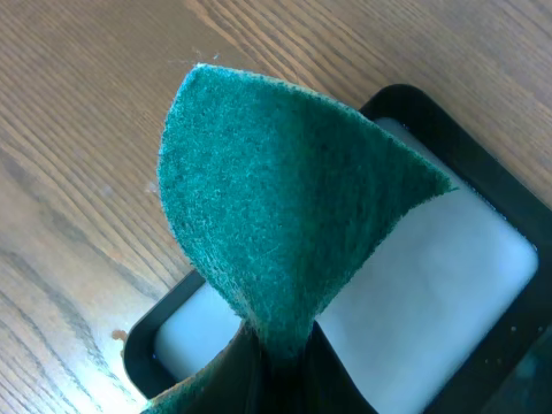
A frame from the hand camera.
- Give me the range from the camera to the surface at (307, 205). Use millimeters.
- about 79 mm
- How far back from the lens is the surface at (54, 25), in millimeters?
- about 299 mm
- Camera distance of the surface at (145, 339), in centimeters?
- about 25.4 cm
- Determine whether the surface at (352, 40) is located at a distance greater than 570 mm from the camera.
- no
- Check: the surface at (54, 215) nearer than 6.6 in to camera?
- no
